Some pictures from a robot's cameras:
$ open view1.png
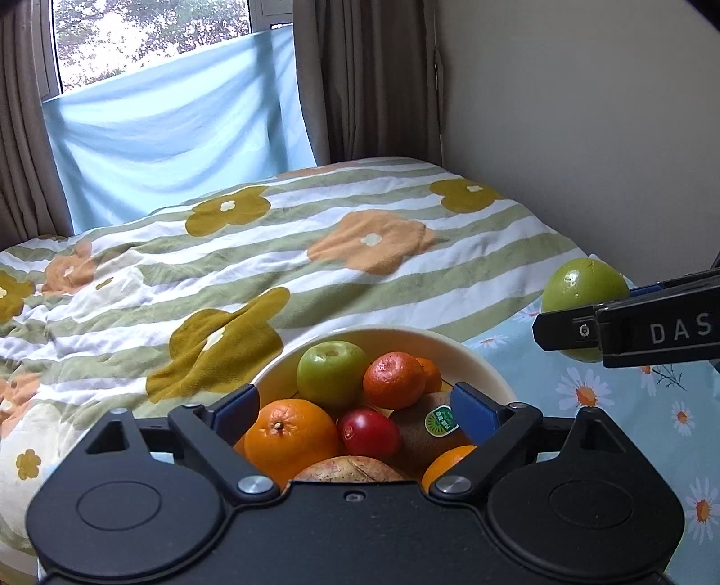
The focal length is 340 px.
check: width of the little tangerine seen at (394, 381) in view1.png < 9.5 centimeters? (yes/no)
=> Yes.
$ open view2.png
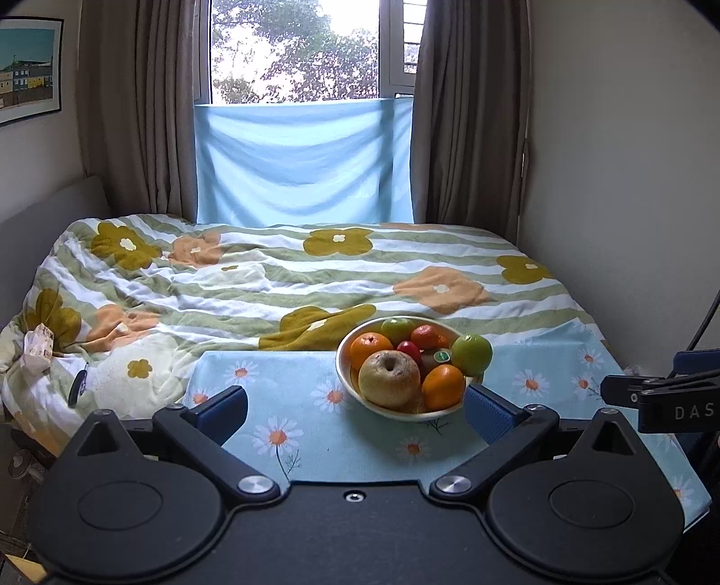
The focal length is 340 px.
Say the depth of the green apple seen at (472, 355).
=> 40.1 centimeters.
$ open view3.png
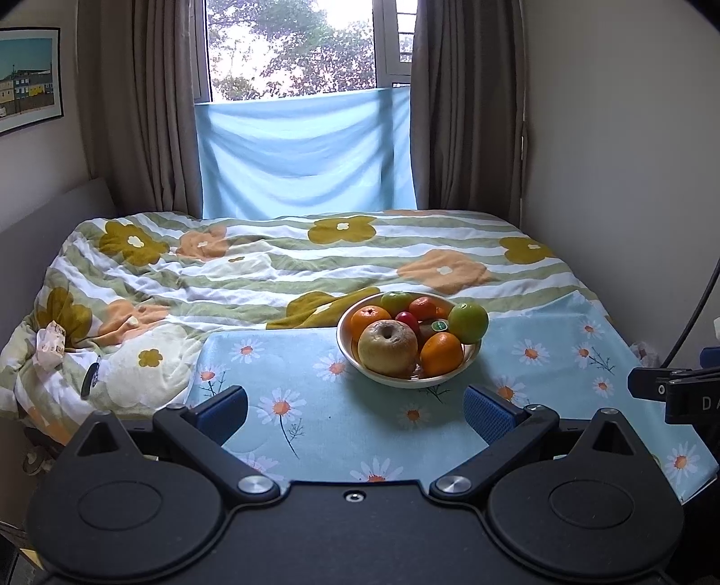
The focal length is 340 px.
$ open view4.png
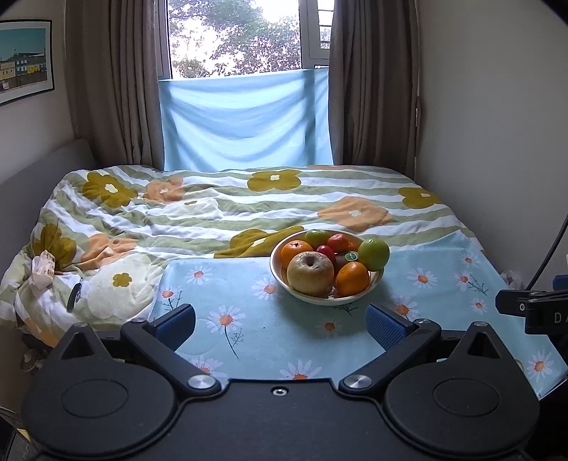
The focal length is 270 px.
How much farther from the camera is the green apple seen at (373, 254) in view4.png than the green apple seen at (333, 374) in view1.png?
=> 19.7 centimeters.
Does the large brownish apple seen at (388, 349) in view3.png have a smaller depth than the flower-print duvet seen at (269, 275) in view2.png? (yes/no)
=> Yes.
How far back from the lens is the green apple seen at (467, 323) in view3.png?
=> 41.3 centimeters.
